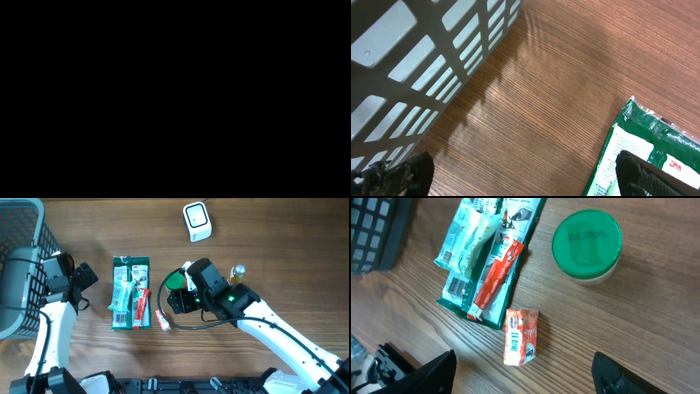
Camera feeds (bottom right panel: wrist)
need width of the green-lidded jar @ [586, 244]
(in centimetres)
Somewhere near 6.8 centimetres.
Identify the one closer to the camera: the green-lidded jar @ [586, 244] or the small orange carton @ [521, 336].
Looks like the green-lidded jar.
